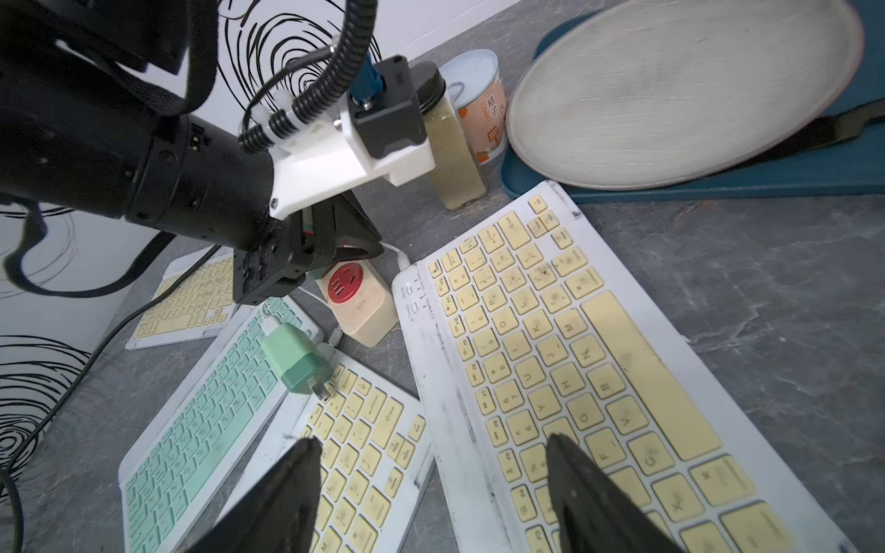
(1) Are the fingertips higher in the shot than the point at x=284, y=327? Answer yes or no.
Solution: No.
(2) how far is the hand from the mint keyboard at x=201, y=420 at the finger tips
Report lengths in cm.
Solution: Looks like 33.1 cm.
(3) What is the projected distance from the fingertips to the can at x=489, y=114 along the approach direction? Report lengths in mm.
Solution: The can at x=489, y=114: 236 mm.
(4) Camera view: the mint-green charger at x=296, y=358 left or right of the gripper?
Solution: Left, judging by the image.
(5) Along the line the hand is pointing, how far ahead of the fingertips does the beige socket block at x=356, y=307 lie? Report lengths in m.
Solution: About 0.152 m.
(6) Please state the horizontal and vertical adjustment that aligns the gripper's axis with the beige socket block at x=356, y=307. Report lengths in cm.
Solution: Aligning the claw with the beige socket block at x=356, y=307 in the gripper frame takes 6.5 cm left and 4.7 cm down.
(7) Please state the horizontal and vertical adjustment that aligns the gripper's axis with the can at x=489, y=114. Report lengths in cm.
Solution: Aligning the claw with the can at x=489, y=114 in the gripper's frame takes 4.6 cm right and 8.5 cm up.
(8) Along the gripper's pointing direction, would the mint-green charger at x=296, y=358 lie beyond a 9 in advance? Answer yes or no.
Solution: No
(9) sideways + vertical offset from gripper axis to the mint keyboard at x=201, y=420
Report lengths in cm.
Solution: Aligning the claw with the mint keyboard at x=201, y=420 in the tool frame takes 23.6 cm left and 17.4 cm down.
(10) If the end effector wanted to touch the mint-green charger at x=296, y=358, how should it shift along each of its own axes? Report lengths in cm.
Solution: Go 10.1 cm left, 6.3 cm down and 11.3 cm forward.
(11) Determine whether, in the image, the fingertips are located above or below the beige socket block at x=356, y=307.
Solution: The fingertips appear below the beige socket block at x=356, y=307 in the image.
